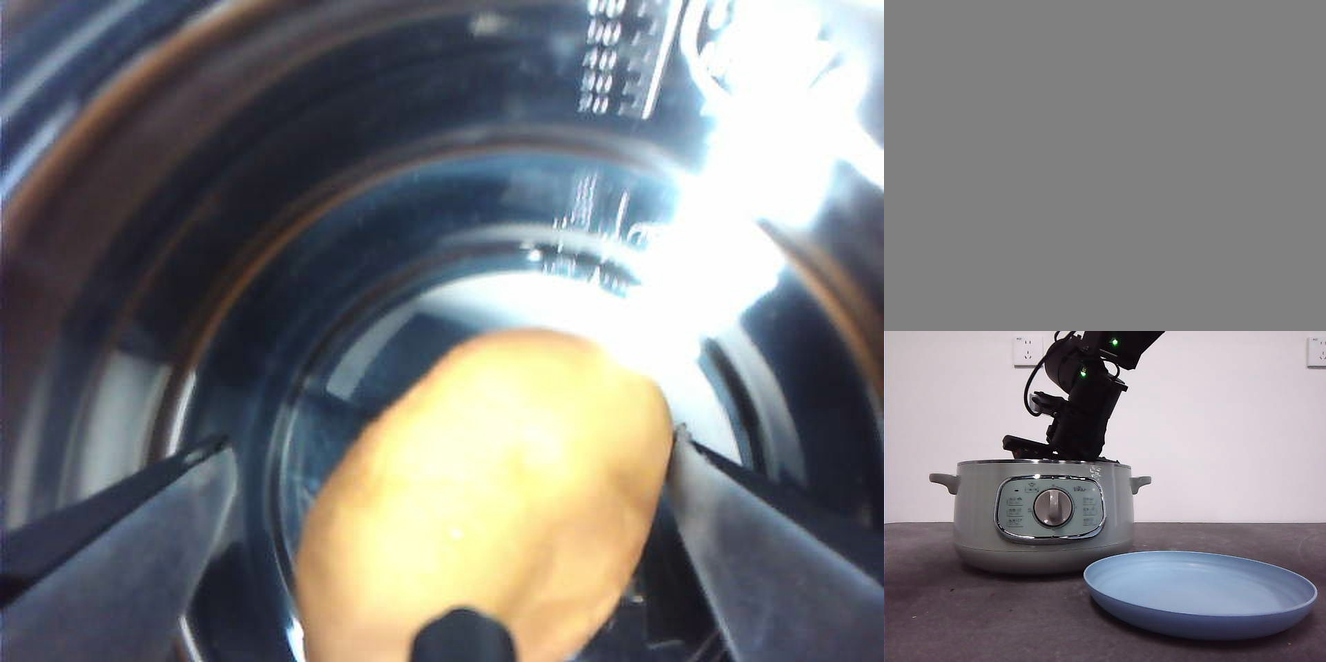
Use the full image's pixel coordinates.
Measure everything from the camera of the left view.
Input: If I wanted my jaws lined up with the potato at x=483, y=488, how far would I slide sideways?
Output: right 0.5 cm
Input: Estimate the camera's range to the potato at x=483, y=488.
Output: 10.0 cm
